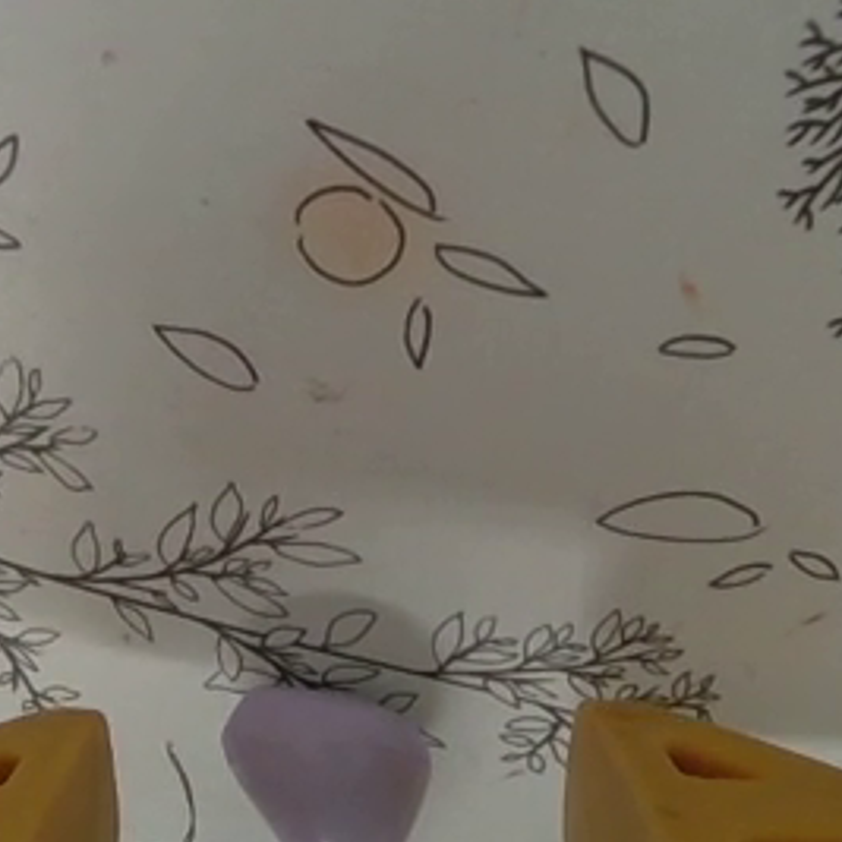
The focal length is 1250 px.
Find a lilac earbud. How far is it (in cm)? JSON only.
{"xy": [335, 767], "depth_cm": 9.3}
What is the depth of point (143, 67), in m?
0.08
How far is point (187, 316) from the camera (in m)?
0.09
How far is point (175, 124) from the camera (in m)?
0.08
